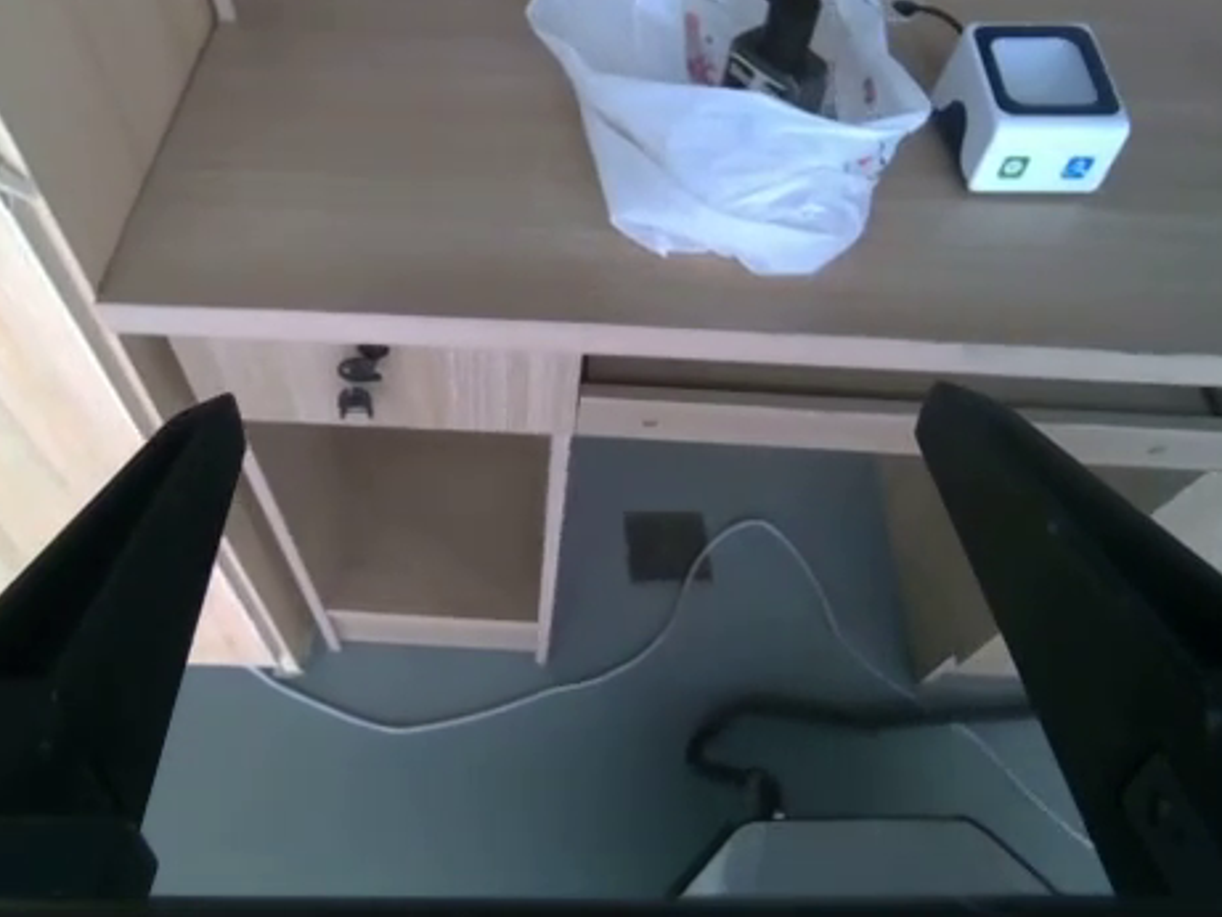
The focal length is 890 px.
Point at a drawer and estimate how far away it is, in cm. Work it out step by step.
Pixel: (486, 390)
Edge pixels: (190, 377), (577, 395)
Span in the image = sqrt((577 - 190)^2 + (395 - 377)^2) = 387 px
True span: about 27.5 cm
Depth = focal length * true span / span in the image = 890 * 27.5 / 387 = 63.2 cm
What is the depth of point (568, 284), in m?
0.56
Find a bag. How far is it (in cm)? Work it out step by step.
Pixel: (740, 176)
Edge pixels: (584, 119), (926, 119)
Span in the image = 926 - 584 = 342 px
True span: about 20.8 cm
Depth = focal length * true span / span in the image = 890 * 20.8 / 342 = 54.1 cm
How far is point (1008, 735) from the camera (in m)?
1.09
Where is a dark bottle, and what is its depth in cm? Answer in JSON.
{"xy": [775, 67], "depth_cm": 52.8}
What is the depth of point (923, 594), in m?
1.12
